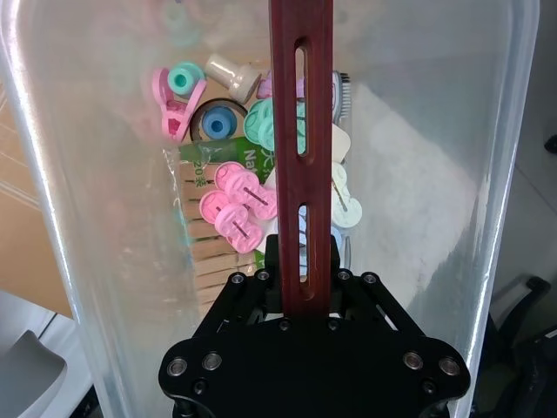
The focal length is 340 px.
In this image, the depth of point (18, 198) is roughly 0.440 metres.
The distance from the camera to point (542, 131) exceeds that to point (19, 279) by 0.589 metres.
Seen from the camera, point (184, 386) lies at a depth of 0.103 metres.
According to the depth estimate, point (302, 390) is 0.101 metres from the camera.
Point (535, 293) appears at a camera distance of 1.193 metres.
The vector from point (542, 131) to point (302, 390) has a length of 1.315 metres.
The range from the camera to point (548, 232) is 1.202 metres.
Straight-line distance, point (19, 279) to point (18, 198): 0.127 metres.
